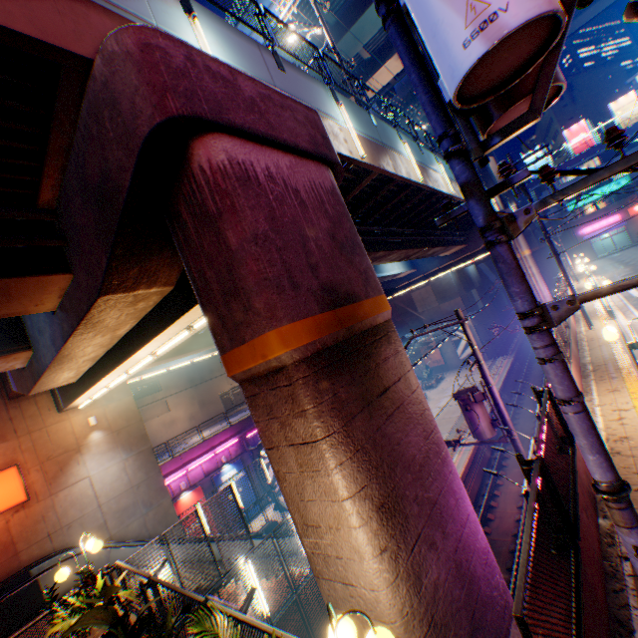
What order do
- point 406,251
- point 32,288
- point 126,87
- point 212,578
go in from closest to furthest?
point 126,87, point 32,288, point 212,578, point 406,251

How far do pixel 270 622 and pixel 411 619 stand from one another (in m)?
10.2

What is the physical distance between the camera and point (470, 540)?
5492 mm

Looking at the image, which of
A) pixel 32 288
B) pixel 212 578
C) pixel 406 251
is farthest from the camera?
pixel 406 251

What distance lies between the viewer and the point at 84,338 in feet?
25.4

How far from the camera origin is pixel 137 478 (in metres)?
16.8

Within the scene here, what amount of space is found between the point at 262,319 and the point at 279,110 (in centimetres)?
398

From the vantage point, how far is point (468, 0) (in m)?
2.18

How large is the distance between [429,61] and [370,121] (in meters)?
9.85

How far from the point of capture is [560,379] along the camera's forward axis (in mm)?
3059

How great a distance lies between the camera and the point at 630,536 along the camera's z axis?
297cm

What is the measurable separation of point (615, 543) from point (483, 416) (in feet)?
19.5

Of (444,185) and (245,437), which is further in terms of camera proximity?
(245,437)

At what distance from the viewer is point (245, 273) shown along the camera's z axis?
13.5 feet

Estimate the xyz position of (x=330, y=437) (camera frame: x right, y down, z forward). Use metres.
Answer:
(0.15, 1.51, 4.09)

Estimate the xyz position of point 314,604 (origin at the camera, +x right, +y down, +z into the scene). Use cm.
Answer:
(-17, 1095, 1223)

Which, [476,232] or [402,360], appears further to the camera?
[476,232]

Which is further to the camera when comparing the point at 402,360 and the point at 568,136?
the point at 568,136

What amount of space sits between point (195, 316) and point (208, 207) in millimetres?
3745

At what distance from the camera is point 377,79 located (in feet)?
87.7

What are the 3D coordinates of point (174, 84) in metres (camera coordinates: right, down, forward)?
(-1.81, -2.95, 4.01)

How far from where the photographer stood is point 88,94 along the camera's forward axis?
4.49m

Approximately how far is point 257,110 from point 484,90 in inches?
144
